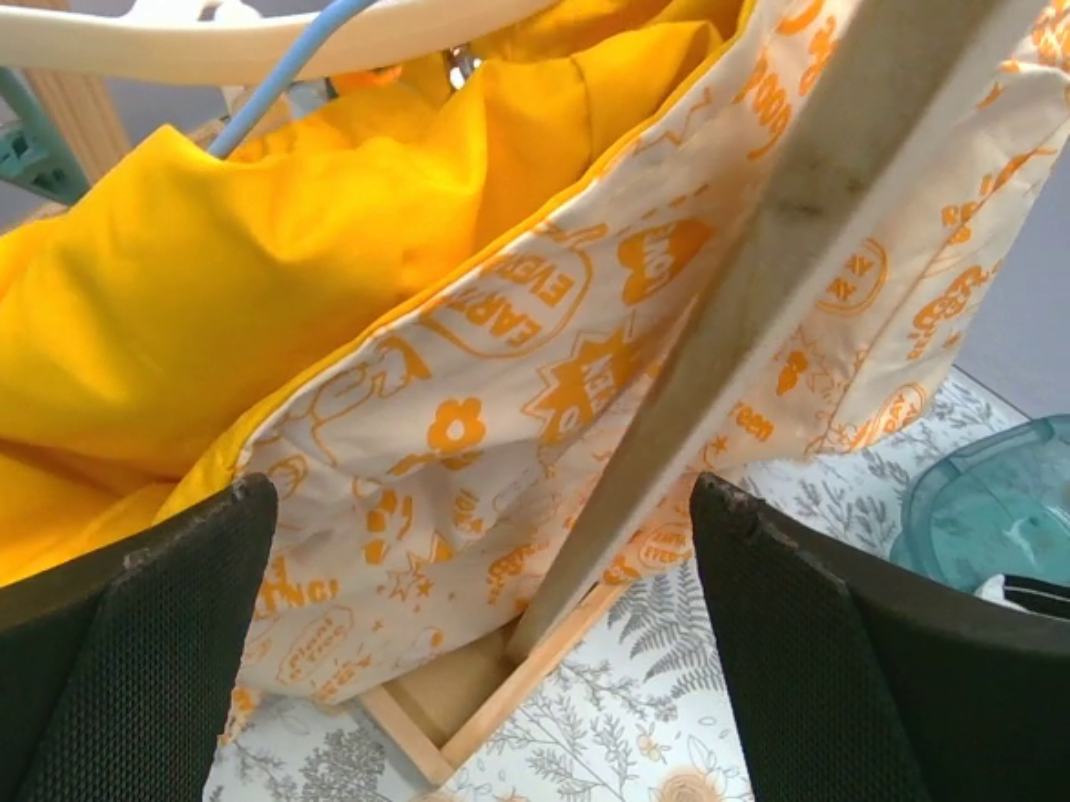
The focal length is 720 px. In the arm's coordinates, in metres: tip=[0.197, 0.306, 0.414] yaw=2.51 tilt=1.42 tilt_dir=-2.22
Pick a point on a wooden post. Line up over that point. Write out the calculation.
Wooden post: at (779, 279)
Where the gripper would land: (446, 721)
Gap right in the image ≈ 0.054 m
Gap up in the image ≈ 0.027 m
Image right, in the arm's axes = (cos(yaw), sin(yaw)) = (cos(2.51), sin(2.51)) = (-0.807, 0.590)
Image up, in the arm's axes = (-sin(yaw), cos(yaw)) = (-0.590, -0.807)
Move = gap right × image right + gap up × image up = 0.054 × (-0.807, 0.590) + 0.027 × (-0.590, -0.807) = (-0.060, 0.010) m
New position = tip + move = (0.197, 0.306) + (-0.060, 0.010) = (0.137, 0.316) m
Distance to move = √((-0.060)² + 0.010²) = 0.061 m
Lined up before moving (within 0.02 m)? 0.061 ≥ 0.02, so no
